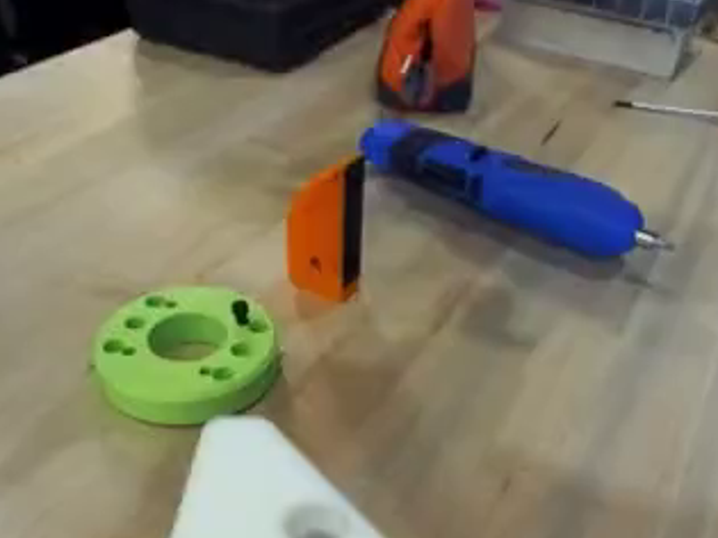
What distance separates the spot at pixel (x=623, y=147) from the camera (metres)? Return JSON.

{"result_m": 0.671}

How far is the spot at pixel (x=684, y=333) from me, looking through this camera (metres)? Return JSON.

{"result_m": 0.466}

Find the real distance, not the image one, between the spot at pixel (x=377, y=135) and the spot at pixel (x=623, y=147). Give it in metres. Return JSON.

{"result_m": 0.216}

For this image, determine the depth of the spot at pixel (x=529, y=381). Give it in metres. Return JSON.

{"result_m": 0.427}

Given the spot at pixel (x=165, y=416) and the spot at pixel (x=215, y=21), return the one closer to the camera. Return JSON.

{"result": "spot at pixel (x=165, y=416)"}

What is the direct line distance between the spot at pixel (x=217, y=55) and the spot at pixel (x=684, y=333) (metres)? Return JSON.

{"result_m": 0.494}

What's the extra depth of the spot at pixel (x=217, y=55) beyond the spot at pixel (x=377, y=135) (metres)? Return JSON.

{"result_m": 0.178}

